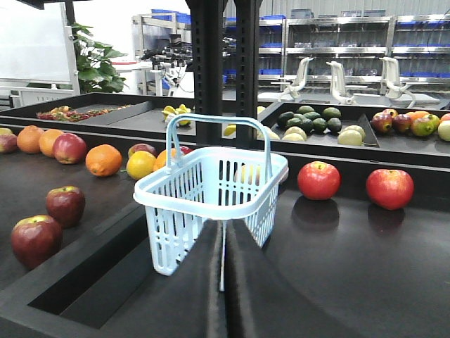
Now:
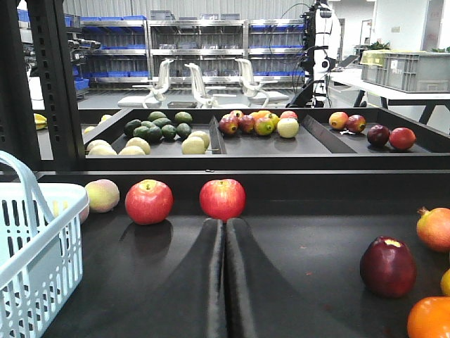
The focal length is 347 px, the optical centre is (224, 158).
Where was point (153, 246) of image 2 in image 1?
[324, 217]
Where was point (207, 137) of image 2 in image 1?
[362, 132]
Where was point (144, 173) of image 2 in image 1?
[309, 156]
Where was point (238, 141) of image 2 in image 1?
[391, 140]
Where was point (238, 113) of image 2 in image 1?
[391, 111]
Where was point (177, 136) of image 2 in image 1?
[327, 129]
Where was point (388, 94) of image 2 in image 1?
out of view
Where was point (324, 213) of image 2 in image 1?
out of view
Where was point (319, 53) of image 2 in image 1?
out of view
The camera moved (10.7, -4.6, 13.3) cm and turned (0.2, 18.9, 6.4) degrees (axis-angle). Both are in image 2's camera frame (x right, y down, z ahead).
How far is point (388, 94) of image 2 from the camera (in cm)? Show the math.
Match in image 1: out of view, so can't triangulate
Depth ≈ 214.1 cm
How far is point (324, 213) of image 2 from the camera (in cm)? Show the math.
Match in image 1: out of view, so can't triangulate
Depth ≈ 78.8 cm
